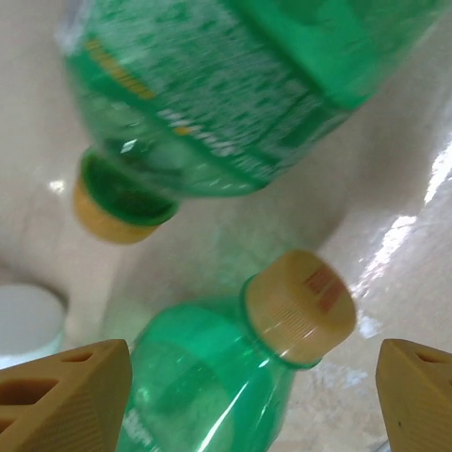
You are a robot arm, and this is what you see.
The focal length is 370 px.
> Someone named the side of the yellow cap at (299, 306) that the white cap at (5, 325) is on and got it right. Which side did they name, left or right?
Left
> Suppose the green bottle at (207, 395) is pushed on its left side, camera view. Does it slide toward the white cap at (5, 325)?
No
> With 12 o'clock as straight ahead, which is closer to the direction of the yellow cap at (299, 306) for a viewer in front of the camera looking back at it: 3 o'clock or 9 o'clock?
9 o'clock
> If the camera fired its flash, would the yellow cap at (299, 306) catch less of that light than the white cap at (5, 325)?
No
